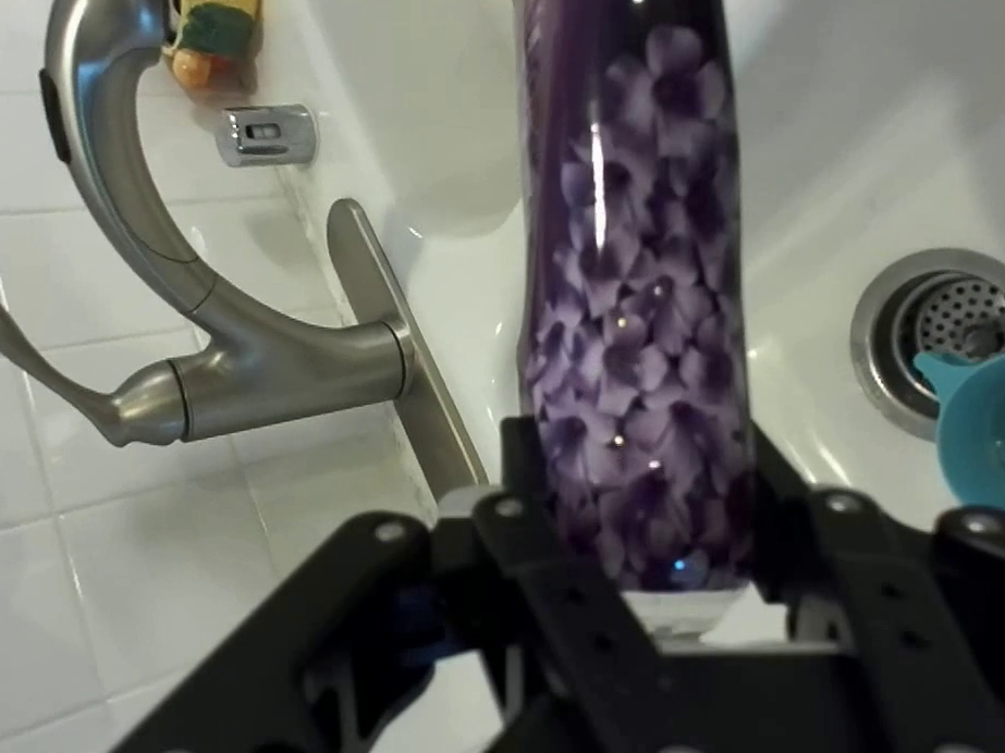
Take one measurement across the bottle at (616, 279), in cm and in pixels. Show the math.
Physical size ≈ 3.7 cm
Endpoints: (526, 285), (739, 273)
Apparent size = √((739 - 526)² + (285 - 273)²) = 213 px
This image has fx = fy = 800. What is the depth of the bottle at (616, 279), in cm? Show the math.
Distance = focal length · physical size / apparent size = 800 · 3.7 / 213 = 13.9 cm
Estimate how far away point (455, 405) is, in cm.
51.0
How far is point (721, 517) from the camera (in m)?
0.133
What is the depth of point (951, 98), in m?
0.401
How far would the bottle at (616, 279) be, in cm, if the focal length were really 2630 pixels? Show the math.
Distance = focal length · physical size / apparent size = 2630 · 3.7 / 213 = 45.7 cm
